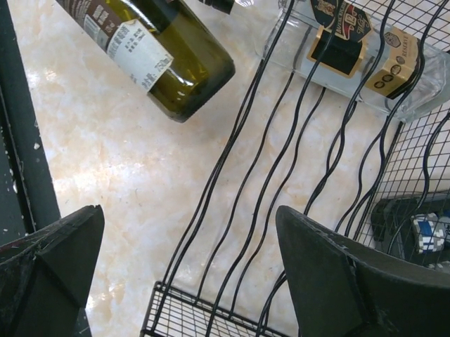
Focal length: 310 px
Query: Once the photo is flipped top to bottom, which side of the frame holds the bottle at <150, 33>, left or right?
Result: Left
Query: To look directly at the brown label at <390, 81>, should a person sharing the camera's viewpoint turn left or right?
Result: Right
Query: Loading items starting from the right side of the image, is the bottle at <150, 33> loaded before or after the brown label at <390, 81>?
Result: After
